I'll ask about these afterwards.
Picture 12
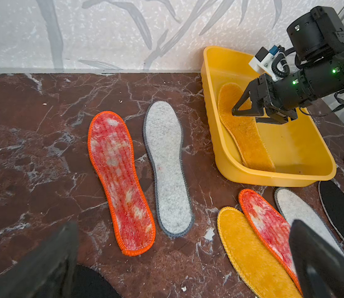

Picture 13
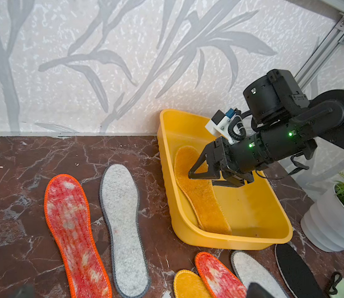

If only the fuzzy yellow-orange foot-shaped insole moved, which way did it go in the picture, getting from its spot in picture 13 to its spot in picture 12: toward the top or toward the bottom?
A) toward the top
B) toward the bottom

A

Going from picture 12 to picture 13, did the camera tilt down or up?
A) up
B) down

A

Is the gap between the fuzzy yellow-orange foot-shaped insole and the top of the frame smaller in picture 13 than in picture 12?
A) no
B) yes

A

